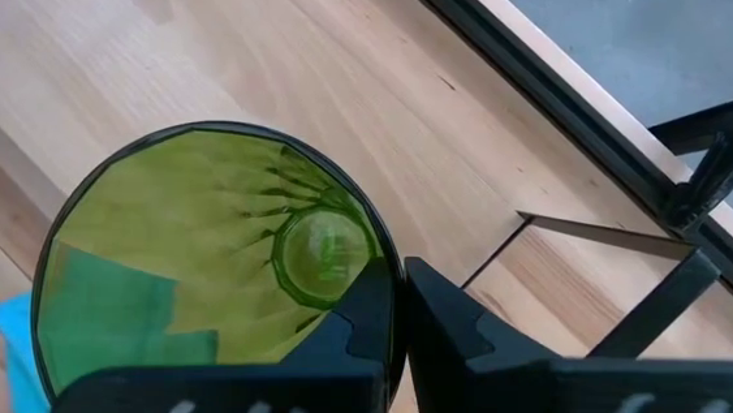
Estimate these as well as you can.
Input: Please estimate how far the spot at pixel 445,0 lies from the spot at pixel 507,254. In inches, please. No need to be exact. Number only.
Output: 7
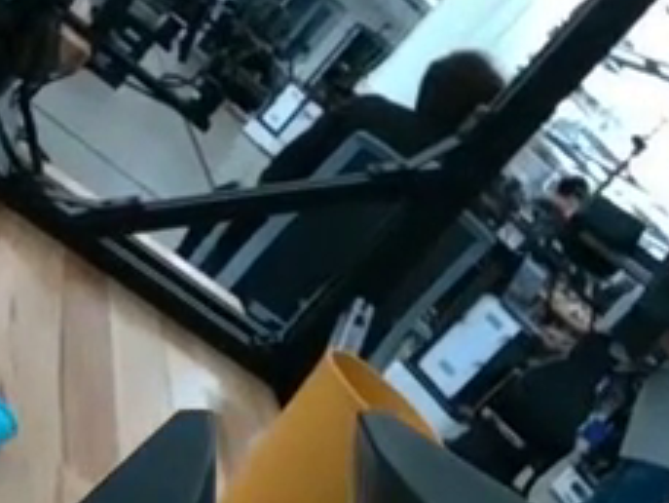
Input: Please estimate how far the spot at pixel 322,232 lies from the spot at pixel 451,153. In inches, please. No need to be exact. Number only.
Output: 8
